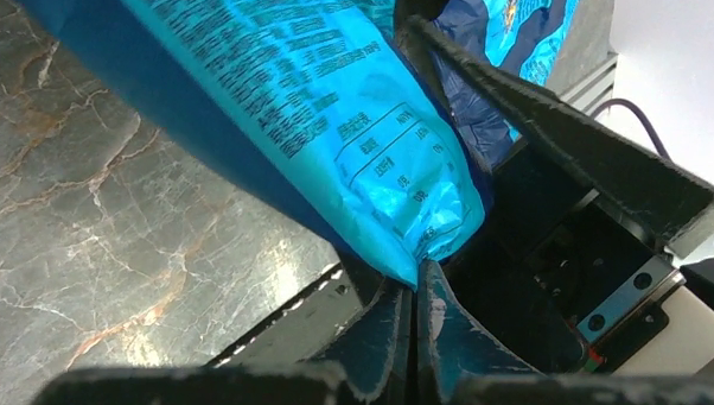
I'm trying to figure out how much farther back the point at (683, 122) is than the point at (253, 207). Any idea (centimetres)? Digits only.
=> 36.3
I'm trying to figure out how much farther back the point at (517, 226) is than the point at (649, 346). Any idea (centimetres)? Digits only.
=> 4.4
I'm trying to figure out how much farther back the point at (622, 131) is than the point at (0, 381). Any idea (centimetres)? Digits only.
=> 49.2
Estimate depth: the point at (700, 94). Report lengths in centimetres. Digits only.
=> 59.3
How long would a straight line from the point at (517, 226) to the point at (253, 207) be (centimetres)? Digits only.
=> 13.0
